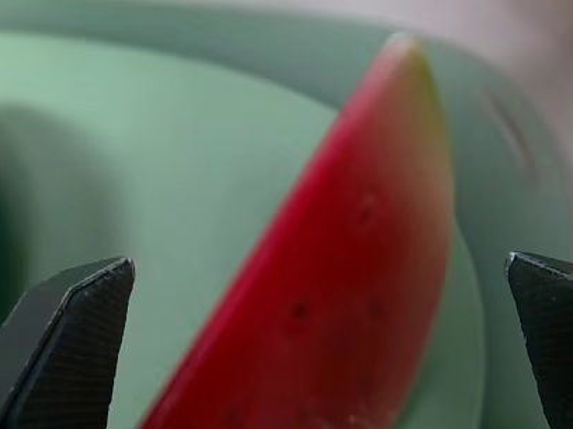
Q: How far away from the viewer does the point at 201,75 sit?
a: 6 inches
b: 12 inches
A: a: 6 inches
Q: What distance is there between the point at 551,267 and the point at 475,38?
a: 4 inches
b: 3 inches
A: b: 3 inches
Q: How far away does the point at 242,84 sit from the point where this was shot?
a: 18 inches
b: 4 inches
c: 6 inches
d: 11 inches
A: c: 6 inches
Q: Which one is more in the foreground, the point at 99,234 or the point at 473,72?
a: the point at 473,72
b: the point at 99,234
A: a: the point at 473,72
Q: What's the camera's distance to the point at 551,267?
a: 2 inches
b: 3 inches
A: b: 3 inches
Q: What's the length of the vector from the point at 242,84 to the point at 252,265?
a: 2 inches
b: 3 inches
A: b: 3 inches
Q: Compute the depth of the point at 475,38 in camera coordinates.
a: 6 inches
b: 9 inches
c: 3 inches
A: a: 6 inches
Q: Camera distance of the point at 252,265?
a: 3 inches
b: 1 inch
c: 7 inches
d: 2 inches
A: a: 3 inches
